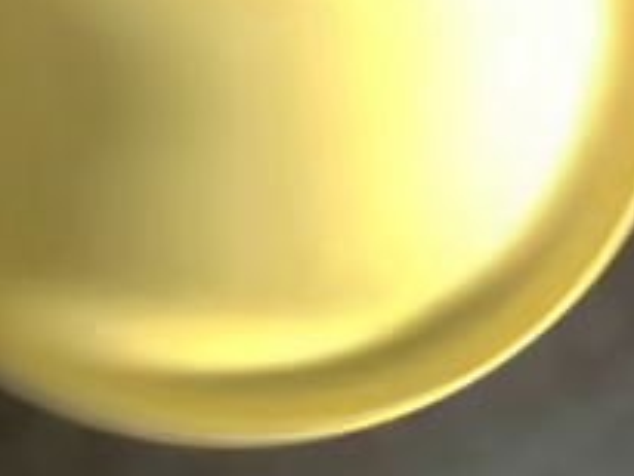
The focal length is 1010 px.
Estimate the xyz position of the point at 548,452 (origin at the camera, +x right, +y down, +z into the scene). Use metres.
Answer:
(0.051, 0.047, 0.223)

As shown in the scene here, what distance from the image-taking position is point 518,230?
225 millimetres

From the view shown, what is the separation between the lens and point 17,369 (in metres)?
0.210

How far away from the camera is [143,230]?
22.1 centimetres

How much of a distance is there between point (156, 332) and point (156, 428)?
0.021 metres

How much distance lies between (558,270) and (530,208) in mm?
16

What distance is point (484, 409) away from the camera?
0.732 feet

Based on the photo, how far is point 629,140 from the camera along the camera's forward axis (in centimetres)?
22.1

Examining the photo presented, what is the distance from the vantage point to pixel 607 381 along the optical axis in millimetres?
225

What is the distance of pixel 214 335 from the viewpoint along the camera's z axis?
0.720 feet

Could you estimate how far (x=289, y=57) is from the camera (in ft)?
0.741

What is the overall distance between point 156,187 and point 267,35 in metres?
0.042

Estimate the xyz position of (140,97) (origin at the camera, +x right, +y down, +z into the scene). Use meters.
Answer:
(-0.040, -0.032, 0.223)

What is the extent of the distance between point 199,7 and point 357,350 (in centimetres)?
8.4
